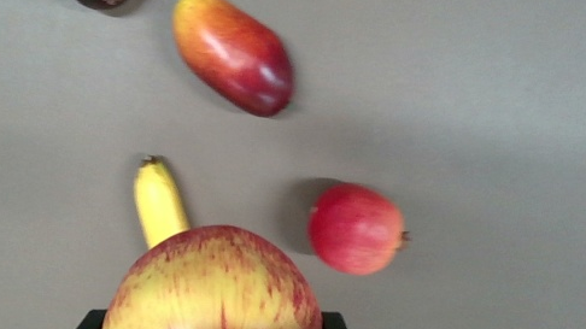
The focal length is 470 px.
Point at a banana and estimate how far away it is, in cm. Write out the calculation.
Position in the image: (158, 199)
Opposite edges: (136, 206), (178, 193)
Apparent span = √((178 − 136)² + (206 − 193)²) = 44 px
True span ≈ 3.9 cm
Depth = focal length × true span ÷ apparent span = 470 × 3.9 ÷ 44 = 41.7 cm
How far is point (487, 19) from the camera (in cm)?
41.4
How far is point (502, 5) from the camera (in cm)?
41.2
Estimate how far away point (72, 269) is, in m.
0.446
